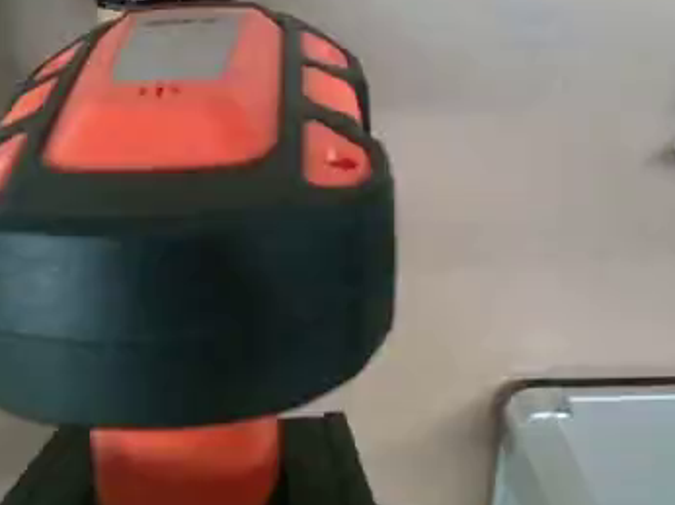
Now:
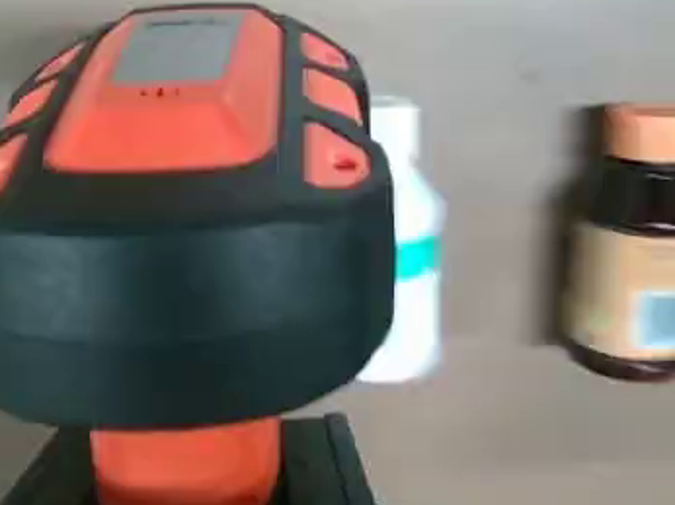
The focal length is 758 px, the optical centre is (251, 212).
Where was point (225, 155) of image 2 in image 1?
moved
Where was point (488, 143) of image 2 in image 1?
out of view
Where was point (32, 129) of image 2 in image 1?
on the gripper
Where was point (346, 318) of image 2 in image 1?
on the gripper
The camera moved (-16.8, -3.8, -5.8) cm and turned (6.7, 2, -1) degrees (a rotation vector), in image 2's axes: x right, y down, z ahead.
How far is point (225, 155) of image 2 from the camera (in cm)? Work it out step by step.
In image 1: it moved, so can't triangulate
Depth by eye: about 9.0 cm
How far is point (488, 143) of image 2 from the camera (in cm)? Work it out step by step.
In image 1: out of view, so can't triangulate
Depth by eye: about 29.8 cm
